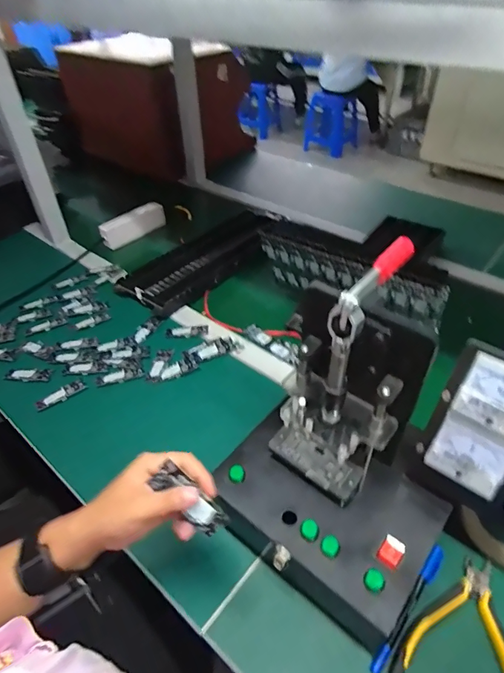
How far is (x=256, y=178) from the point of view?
1.536 m

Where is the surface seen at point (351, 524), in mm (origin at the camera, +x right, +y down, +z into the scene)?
(98, 185, 409)

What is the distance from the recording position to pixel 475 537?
0.447 metres

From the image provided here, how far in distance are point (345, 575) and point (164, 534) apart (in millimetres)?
206

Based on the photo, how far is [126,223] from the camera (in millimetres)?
1019

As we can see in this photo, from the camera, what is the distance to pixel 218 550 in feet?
1.584

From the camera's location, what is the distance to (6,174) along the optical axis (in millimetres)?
1081

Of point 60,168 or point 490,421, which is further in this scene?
point 60,168

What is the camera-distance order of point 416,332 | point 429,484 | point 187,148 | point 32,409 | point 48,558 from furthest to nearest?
point 187,148, point 32,409, point 429,484, point 48,558, point 416,332

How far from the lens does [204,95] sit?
54.54 inches

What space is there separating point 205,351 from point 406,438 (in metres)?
0.366

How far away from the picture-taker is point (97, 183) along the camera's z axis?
1.355 meters

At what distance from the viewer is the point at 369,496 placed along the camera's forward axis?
1.416 ft

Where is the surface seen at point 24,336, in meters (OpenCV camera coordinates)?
(-0.408, 0.000, 0.758)

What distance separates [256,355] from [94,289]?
39.1cm

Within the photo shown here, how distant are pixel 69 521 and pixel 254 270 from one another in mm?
678

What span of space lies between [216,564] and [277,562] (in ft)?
0.364

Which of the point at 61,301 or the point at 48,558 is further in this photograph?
the point at 61,301

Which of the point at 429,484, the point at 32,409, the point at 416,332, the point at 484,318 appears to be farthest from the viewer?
the point at 484,318

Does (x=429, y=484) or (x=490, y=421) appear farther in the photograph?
(x=429, y=484)

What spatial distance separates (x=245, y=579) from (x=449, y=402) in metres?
0.277

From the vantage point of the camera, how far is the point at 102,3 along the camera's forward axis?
1.916ft

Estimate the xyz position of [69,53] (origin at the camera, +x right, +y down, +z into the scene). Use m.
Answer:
(-0.594, -0.923, 1.373)
